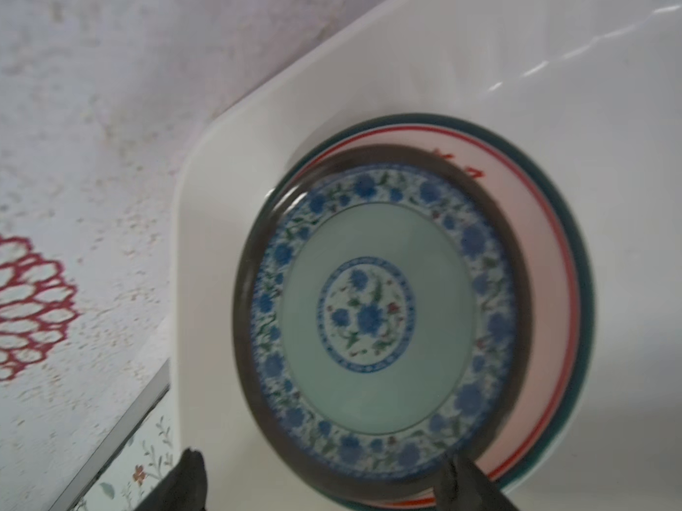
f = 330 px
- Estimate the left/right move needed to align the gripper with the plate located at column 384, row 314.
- Maybe 2.9cm to the right.
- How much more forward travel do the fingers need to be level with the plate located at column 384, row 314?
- About 7.4cm along the axis.
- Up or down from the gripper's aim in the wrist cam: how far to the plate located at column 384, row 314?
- 0.4cm up relative to the gripper axis.
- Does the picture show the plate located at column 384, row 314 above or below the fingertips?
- The plate located at column 384, row 314 appears above the fingertips in the picture.
